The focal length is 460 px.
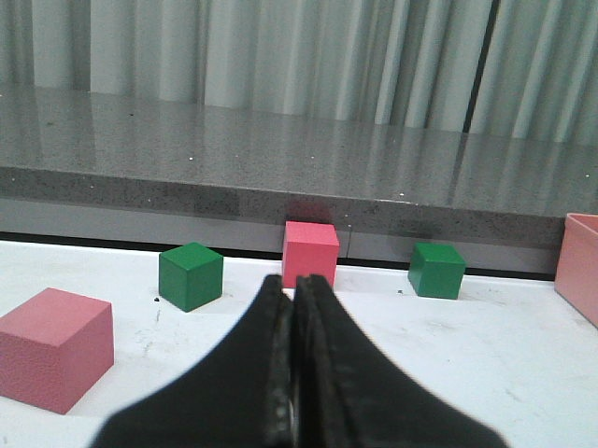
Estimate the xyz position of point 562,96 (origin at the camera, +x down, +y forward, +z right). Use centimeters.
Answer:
(-27.7, 120.2, 68.5)

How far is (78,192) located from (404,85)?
88.4cm

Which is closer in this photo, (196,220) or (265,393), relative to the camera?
(265,393)

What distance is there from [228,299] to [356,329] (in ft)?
1.361

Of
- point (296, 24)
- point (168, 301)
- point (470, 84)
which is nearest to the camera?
point (168, 301)

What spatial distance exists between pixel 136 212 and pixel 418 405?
1.780 ft

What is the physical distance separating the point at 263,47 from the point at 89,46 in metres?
0.416

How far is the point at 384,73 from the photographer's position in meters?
1.154

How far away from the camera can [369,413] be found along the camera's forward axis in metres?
0.062

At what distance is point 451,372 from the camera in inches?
16.31

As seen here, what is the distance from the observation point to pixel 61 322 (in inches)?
13.01

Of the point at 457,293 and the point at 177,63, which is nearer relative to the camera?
the point at 457,293

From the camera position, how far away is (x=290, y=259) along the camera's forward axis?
0.513 m

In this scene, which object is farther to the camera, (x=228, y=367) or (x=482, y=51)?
(x=482, y=51)

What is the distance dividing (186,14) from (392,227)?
804 millimetres

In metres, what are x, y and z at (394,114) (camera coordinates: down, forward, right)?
(-0.236, 1.217, 0.252)

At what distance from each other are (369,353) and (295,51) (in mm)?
1102

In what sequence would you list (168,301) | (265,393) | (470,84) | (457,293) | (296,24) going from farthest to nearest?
1. (470,84)
2. (296,24)
3. (457,293)
4. (168,301)
5. (265,393)

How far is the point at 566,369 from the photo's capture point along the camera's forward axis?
17.31 inches

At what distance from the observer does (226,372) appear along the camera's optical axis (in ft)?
0.235

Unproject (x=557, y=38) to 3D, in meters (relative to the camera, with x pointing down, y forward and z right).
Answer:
(-0.409, 1.149, 0.641)

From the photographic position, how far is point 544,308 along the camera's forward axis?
0.548 meters

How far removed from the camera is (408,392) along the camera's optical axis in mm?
69
